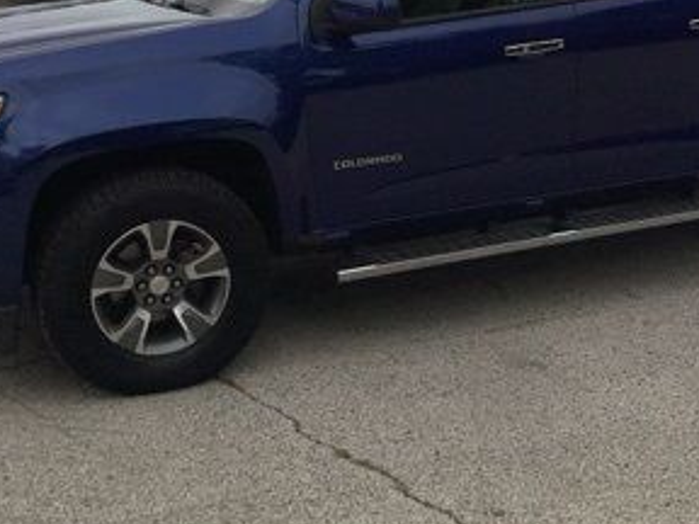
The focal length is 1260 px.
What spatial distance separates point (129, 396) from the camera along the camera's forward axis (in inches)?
182

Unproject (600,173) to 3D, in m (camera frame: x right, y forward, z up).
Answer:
(1.06, 5.29, 0.37)

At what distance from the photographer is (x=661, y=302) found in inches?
218

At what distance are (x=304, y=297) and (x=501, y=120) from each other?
134 cm

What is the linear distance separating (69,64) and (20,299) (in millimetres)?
842

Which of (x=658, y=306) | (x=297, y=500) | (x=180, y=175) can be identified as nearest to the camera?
(x=297, y=500)

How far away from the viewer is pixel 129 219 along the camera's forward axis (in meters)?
4.46

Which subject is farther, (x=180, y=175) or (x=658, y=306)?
(x=658, y=306)

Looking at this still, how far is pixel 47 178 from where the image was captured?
4.35 meters

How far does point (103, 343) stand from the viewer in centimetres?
451

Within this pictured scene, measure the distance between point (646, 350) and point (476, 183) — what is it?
3.06 feet

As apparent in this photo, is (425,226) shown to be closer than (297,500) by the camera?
No

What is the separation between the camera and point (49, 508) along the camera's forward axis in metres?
3.82

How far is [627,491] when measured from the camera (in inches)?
151

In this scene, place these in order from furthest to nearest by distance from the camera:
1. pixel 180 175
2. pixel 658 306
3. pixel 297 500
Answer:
pixel 658 306 > pixel 180 175 > pixel 297 500

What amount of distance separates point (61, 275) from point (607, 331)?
7.23 ft

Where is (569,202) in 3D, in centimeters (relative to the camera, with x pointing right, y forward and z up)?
(92, 529, 25)

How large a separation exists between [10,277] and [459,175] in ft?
5.74

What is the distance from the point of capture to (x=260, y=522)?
12.2 feet

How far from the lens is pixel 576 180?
5.24 metres

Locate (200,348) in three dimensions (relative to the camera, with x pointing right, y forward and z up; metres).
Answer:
(-0.54, 4.65, -0.31)

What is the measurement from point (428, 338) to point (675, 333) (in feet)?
3.30

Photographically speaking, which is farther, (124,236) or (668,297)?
(668,297)
